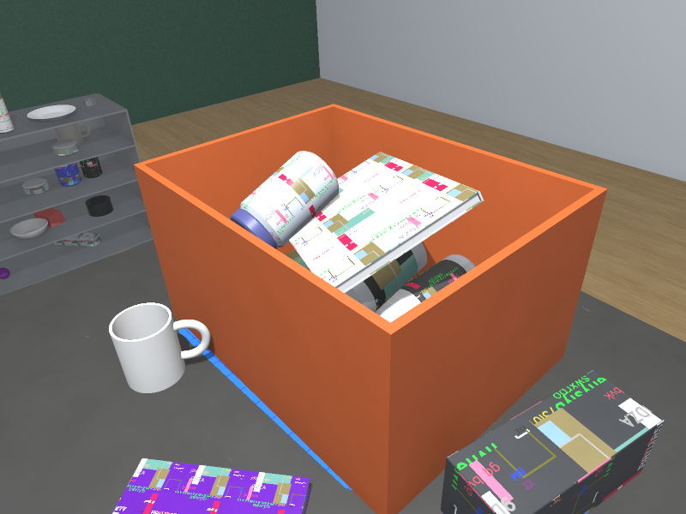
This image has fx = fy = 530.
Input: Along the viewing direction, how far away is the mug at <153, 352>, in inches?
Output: 22.7 inches
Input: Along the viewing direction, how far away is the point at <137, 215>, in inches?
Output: 93.1 inches
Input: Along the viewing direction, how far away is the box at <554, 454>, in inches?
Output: 17.0 inches
